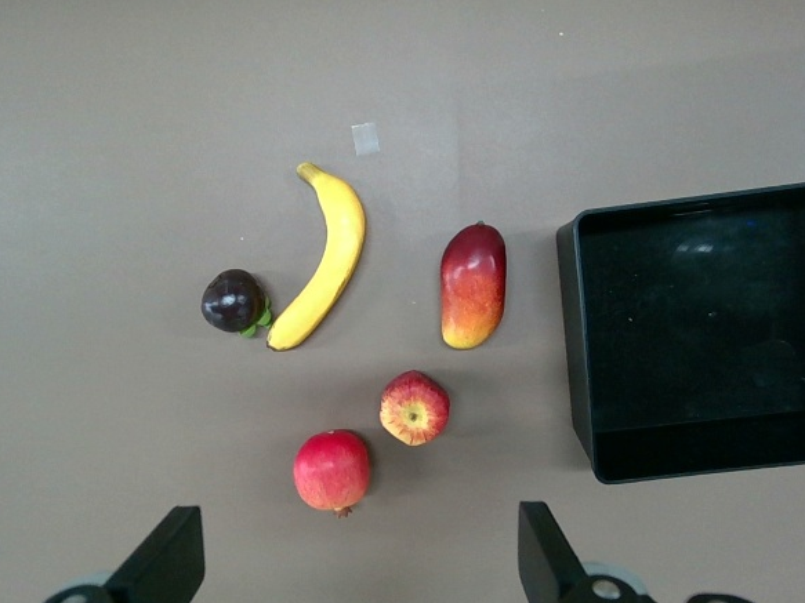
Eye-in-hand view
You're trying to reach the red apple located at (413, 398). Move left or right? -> right
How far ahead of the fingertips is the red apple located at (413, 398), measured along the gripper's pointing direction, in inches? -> 14
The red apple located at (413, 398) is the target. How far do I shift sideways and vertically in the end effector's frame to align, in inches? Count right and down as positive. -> 1, 2
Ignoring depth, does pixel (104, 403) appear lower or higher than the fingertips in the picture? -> higher
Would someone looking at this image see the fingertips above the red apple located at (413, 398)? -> no
